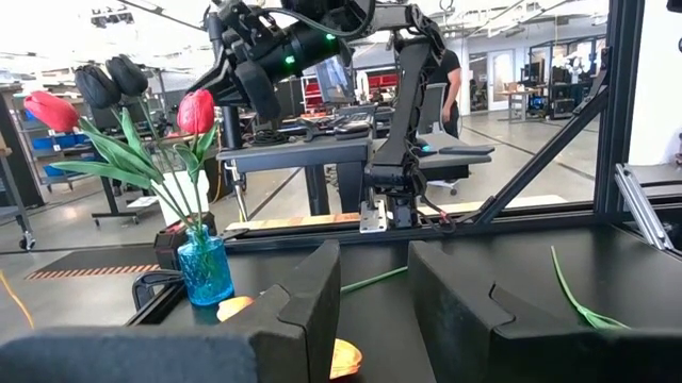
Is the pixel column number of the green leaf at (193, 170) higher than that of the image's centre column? no
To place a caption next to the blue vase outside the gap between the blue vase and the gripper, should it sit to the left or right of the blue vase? left
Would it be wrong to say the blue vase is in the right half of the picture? yes
